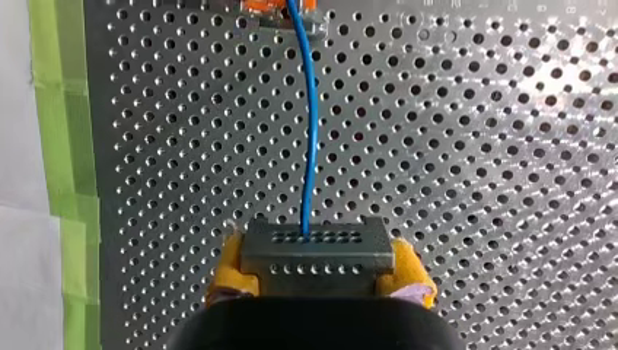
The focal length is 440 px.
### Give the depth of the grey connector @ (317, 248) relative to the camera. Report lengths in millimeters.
~129 mm

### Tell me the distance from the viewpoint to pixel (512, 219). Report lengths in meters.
~0.361 m

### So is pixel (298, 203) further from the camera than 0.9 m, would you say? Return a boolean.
false

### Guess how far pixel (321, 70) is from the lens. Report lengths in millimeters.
~348 mm

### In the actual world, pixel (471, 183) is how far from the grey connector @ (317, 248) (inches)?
~10.3 in

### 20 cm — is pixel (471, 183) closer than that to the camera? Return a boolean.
false

